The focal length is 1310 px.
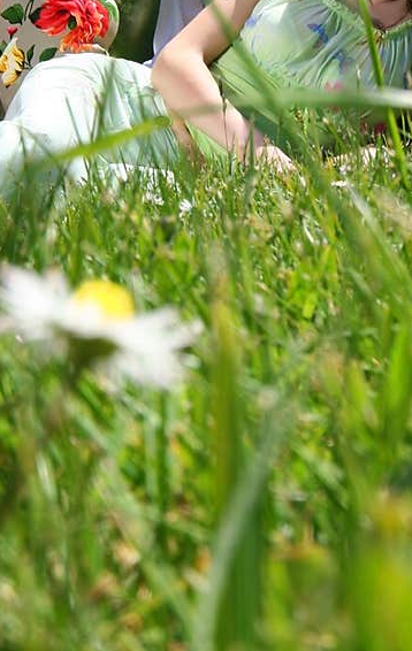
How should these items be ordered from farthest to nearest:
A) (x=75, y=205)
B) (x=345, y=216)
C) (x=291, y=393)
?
(x=75, y=205) → (x=345, y=216) → (x=291, y=393)

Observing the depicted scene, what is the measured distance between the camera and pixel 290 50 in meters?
4.69

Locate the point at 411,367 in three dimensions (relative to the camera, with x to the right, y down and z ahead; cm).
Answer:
(14, 3, 91)

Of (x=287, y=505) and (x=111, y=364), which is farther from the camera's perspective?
(x=287, y=505)

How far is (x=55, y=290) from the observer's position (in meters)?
0.71

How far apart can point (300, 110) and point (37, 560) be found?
110 inches

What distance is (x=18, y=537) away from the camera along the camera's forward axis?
2.68 feet

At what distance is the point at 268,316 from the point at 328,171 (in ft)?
3.25

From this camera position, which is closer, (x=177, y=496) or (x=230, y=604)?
(x=230, y=604)

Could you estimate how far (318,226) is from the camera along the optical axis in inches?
70.0

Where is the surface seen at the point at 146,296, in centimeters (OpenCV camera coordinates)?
(-6, -3, 135)

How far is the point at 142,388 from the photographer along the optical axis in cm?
107

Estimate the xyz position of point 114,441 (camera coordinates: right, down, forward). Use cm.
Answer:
(-6, 8, 92)

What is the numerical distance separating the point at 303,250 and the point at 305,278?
171mm

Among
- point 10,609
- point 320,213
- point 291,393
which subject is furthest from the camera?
point 320,213

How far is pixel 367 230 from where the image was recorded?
1348 mm

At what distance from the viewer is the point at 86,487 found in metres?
0.86

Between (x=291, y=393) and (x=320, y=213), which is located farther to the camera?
(x=320, y=213)

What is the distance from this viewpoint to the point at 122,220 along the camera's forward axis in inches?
75.9

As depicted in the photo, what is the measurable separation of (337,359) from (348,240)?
0.46 meters

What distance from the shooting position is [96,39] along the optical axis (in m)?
5.79

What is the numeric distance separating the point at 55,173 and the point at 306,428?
1.90 meters

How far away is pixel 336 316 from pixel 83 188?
1203 mm
